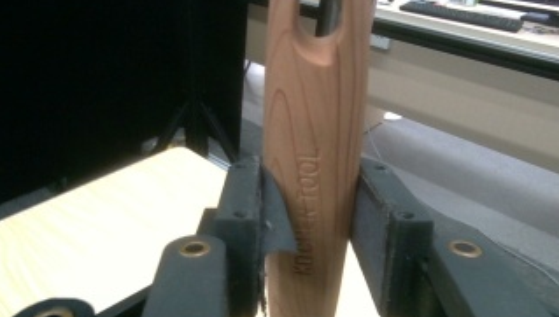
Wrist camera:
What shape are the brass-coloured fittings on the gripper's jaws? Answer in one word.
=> Round
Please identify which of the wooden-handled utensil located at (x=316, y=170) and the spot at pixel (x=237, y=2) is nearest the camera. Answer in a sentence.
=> It's the wooden-handled utensil located at (x=316, y=170).
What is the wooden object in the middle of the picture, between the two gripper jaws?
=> It is the wooden handle of a kitchen tool.
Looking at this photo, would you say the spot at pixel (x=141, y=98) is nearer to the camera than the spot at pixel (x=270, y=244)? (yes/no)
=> No.
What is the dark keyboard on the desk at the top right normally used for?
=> Typing on a computer.
